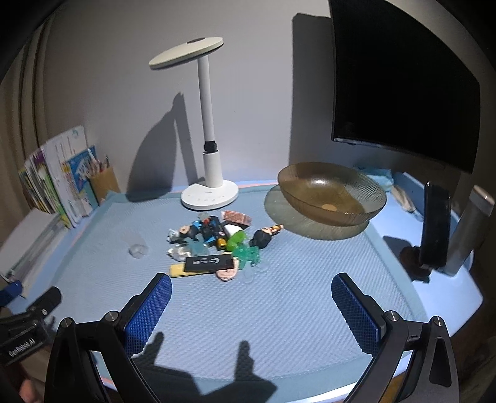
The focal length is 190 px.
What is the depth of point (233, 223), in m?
0.37
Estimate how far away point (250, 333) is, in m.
0.22
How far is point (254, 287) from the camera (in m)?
0.28
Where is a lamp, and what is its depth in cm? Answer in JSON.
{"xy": [210, 194], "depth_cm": 48.3}
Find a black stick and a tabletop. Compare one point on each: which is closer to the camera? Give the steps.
Black stick: at (209, 263), depth ≈ 29.4 cm
Tabletop: at (279, 310), depth ≈ 24.4 cm
Compare the depths: 24.4 < 29.4
Closer to the camera: tabletop
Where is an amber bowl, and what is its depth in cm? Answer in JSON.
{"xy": [332, 194], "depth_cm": 48.9}
